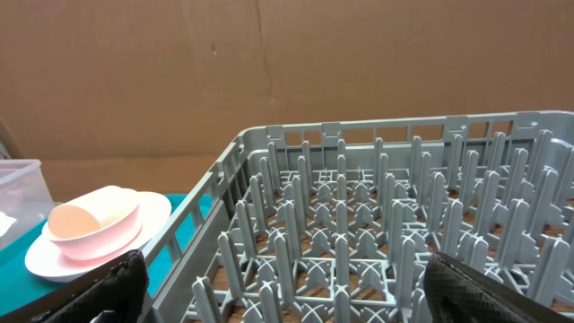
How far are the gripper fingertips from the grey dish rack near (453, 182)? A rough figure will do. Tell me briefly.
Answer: 16 inches.
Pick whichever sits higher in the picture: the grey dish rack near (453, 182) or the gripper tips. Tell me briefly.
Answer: The grey dish rack near (453, 182) is higher in the picture.
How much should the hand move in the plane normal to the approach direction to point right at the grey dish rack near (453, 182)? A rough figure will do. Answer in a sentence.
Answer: Go 10 inches right and 5 inches down.
